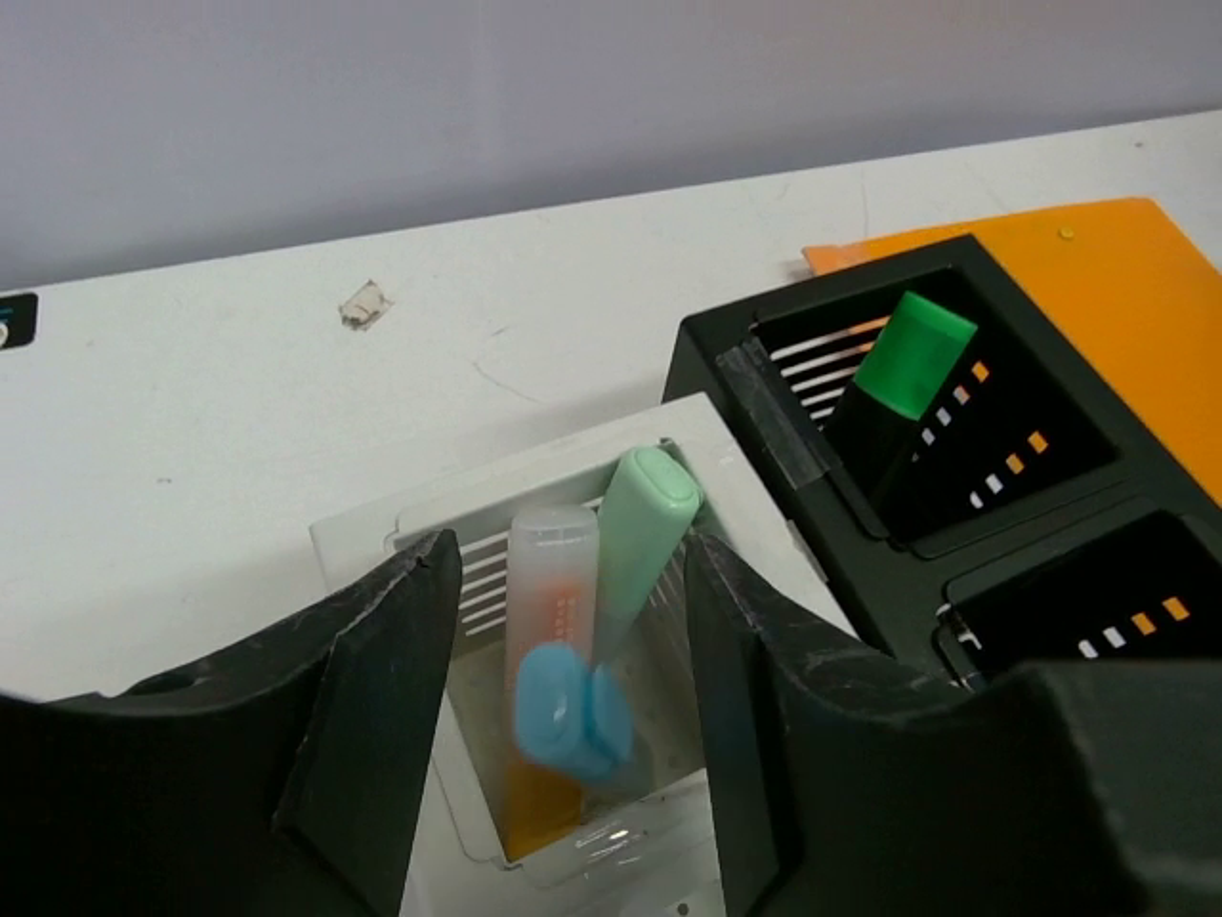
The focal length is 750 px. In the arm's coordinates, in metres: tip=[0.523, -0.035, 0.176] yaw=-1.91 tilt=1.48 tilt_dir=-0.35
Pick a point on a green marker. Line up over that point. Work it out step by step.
Green marker: pixel (871, 428)
Going straight down, the gripper lands at: (564, 624)
Error right in the image ≈ 0.094 m
Error up in the image ≈ 0.072 m
Image right, in the arm's axes = (cos(yaw), sin(yaw)) = (cos(-1.91), sin(-1.91)) = (-0.333, -0.943)
Image up, in the arm's axes = (-sin(yaw), cos(yaw)) = (0.943, -0.333)
Move = error right · image right + error up · image up = 0.094 · (-0.333, -0.943) + 0.072 · (0.943, -0.333) = (0.037, -0.113) m
New position = tip + move = (0.523, -0.035) + (0.037, -0.113) = (0.560, -0.148) m
Distance to move = √(0.037² + (-0.113)²) = 0.119 m
Lined up already (within 0.02 m)? 0.119 ≥ 0.02, so no
